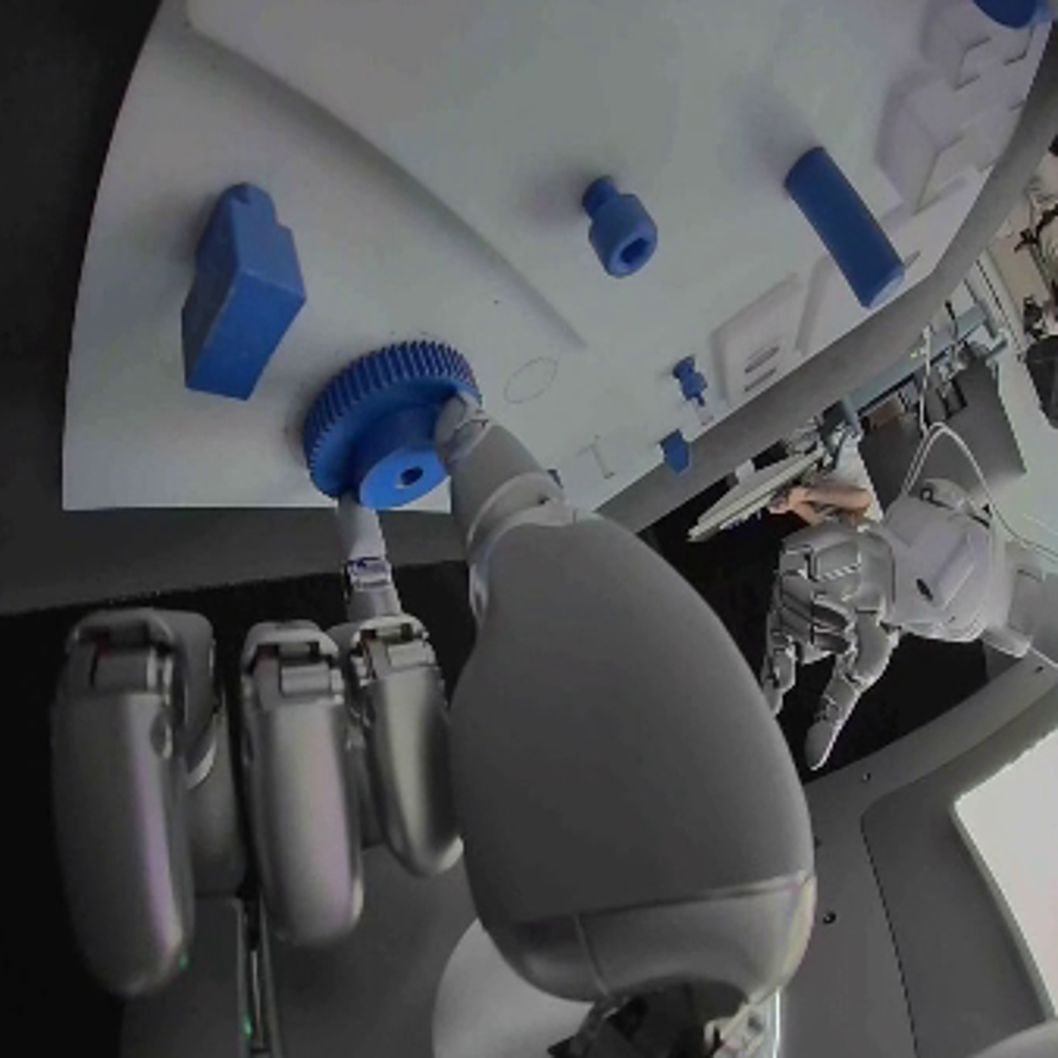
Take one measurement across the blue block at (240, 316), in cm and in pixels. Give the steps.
True span ≈ 3.0 cm
Edge pixels: (224, 394), (266, 195)
Span in the image = √((266 − 224)² + (394 − 195)²) = 203 px
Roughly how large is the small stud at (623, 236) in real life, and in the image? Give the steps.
True span ≈ 1.8 cm
Edge pixels: (595, 180), (639, 267)
Span in the image = √((639 − 595)² + (267 − 180)²) = 97 px
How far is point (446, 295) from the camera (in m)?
0.102
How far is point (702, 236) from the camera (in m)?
0.099
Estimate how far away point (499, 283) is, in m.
0.105
